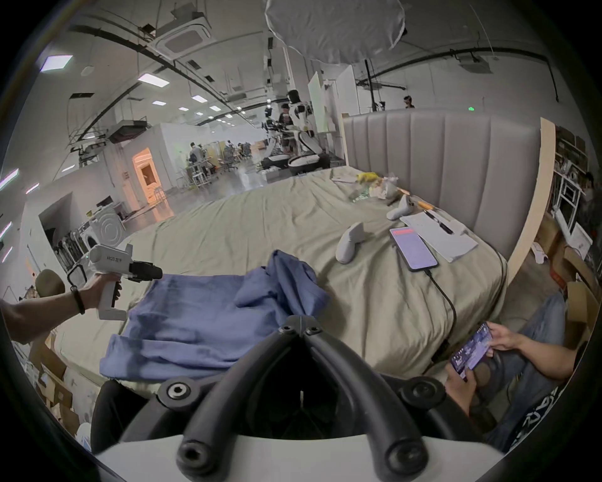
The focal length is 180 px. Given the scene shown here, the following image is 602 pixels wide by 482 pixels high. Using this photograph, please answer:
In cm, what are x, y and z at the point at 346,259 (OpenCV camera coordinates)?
(10.5, 4.1, 40.3)

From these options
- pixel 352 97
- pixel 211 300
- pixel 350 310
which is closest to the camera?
pixel 350 310

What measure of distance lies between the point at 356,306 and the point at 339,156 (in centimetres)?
413.6

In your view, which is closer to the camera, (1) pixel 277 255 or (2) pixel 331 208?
(1) pixel 277 255

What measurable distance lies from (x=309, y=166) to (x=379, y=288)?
2.774 metres

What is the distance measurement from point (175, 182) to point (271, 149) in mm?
4675

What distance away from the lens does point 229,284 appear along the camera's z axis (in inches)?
15.91

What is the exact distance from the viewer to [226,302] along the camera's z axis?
0.359 m

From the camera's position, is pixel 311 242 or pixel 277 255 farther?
pixel 311 242

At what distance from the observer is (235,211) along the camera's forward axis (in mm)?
814

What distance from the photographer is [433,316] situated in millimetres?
238

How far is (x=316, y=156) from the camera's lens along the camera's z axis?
2.760 meters

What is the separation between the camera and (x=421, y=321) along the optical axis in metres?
0.239

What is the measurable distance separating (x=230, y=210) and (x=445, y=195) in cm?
93.1

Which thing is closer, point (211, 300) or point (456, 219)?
point (211, 300)

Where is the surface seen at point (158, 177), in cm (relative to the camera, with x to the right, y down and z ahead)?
(-557.9, -248.1, 520.4)

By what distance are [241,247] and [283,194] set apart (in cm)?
43.3

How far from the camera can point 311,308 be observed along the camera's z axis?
0.874 feet

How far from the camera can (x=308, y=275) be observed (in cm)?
33.2

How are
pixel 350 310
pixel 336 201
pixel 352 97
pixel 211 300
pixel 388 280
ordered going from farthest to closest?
pixel 352 97, pixel 336 201, pixel 211 300, pixel 388 280, pixel 350 310

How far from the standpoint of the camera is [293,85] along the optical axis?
4264 millimetres

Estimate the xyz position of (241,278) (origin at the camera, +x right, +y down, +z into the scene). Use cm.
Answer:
(-14.6, 9.2, 41.3)

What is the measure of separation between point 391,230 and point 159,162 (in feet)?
25.867
